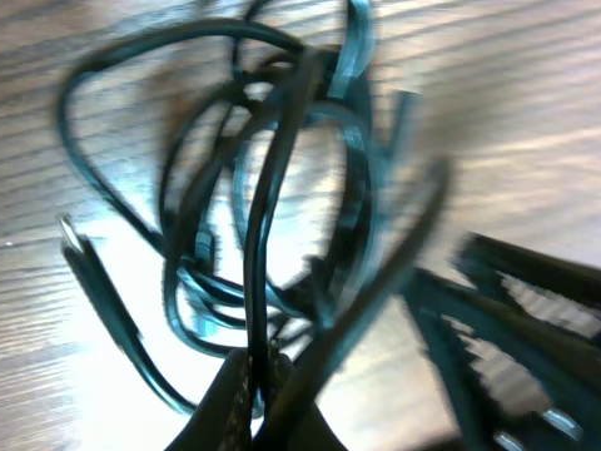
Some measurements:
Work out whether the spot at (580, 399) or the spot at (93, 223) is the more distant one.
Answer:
spot at (93, 223)
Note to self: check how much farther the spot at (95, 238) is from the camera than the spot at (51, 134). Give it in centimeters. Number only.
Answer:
3.1
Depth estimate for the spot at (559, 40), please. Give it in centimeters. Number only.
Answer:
21.2
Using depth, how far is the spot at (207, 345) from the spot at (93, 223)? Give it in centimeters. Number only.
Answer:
9.5
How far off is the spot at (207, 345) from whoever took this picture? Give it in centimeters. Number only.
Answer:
22.5
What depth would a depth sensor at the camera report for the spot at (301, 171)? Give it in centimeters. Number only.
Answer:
19.8
